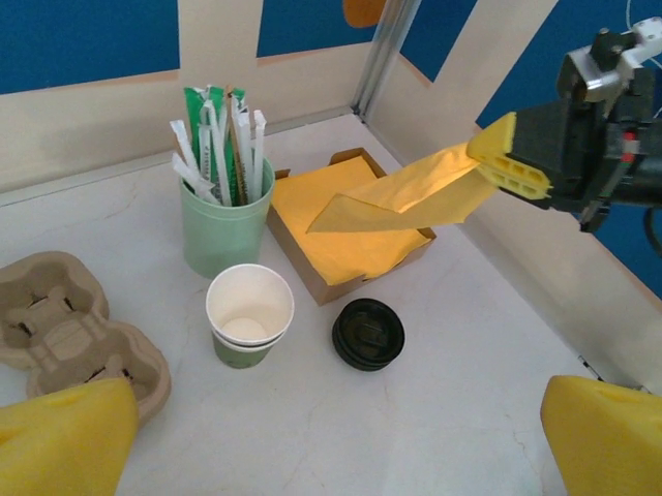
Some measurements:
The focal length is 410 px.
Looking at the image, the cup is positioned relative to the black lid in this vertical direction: up.
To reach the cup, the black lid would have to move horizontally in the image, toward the left.
